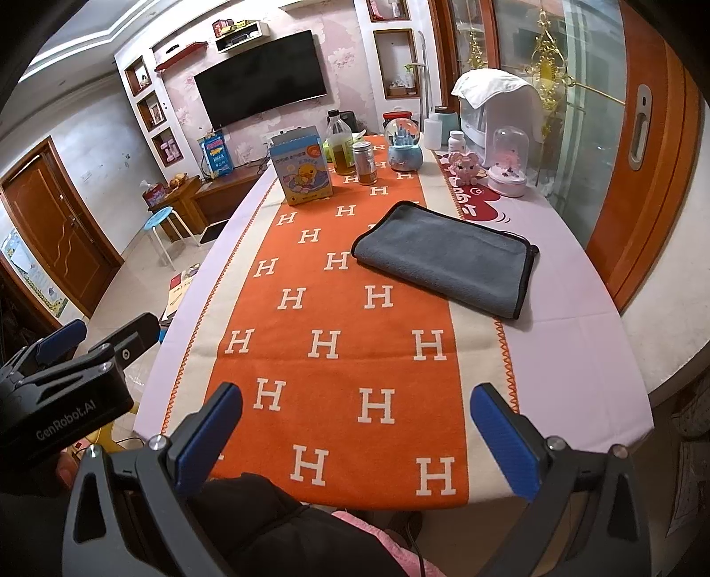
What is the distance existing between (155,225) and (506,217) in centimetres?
232.0

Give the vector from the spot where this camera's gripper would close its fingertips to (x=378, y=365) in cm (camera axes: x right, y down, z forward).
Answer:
(2.9, 4.3, 22.4)

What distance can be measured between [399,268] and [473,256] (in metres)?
0.135

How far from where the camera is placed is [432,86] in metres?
1.481

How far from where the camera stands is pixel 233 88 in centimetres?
158.1

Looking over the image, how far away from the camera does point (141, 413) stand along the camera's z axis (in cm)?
35.4

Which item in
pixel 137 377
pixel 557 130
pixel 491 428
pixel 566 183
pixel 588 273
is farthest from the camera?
pixel 137 377

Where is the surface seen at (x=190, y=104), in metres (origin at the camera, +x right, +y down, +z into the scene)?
(-1.544, -1.880, 1.653)

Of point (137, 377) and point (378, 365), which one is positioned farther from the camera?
point (137, 377)

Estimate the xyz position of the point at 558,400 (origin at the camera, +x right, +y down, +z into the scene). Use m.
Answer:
(0.266, 0.124, 0.267)

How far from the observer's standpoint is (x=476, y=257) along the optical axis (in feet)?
1.406

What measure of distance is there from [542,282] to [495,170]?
13.58 inches

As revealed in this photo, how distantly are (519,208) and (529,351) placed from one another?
0.378 meters

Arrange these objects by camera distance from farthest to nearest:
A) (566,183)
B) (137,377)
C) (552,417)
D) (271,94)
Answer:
1. (271,94)
2. (137,377)
3. (566,183)
4. (552,417)

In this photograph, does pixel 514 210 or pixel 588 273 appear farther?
pixel 514 210

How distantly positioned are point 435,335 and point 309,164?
19.54 inches

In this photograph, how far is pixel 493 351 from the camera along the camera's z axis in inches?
13.05

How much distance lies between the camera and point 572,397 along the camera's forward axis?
262mm

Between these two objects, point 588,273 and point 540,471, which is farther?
point 588,273

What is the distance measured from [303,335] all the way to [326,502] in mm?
241

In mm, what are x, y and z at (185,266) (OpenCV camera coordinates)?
(-1455, -334, 1976)

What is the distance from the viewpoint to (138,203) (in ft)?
8.487

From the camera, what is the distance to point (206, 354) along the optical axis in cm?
41.4

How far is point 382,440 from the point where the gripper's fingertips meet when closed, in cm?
20.4

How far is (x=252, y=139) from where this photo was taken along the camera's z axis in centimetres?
204.7

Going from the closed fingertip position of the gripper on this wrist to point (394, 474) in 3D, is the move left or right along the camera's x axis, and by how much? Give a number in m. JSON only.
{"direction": "right", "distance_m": 0.043}

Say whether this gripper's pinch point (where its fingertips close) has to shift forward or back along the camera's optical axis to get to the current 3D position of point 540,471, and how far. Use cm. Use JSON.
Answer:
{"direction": "back", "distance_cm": 7.4}
